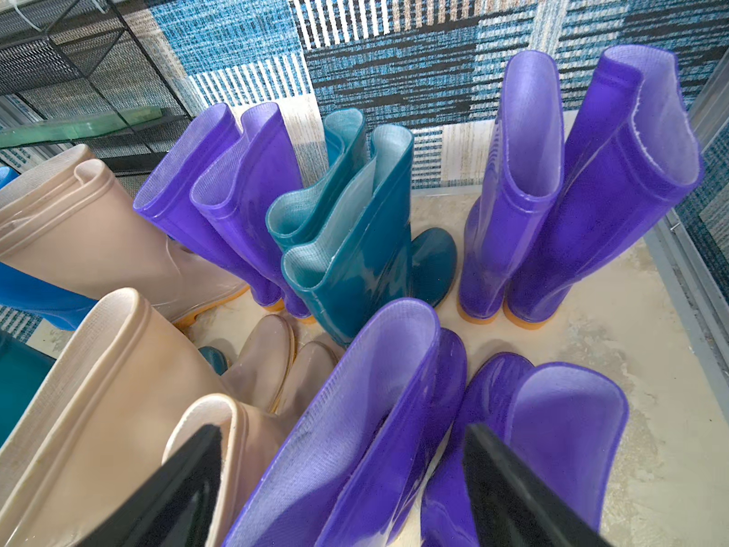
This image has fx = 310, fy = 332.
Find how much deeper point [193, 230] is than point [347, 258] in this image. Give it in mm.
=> 107 millimeters
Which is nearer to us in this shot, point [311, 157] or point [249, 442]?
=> point [249, 442]
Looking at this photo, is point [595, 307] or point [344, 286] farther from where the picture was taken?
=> point [595, 307]
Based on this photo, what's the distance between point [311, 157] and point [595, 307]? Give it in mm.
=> 528 millimeters
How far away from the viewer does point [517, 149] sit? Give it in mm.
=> 247 millimeters
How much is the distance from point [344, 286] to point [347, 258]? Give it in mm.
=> 24 millimeters
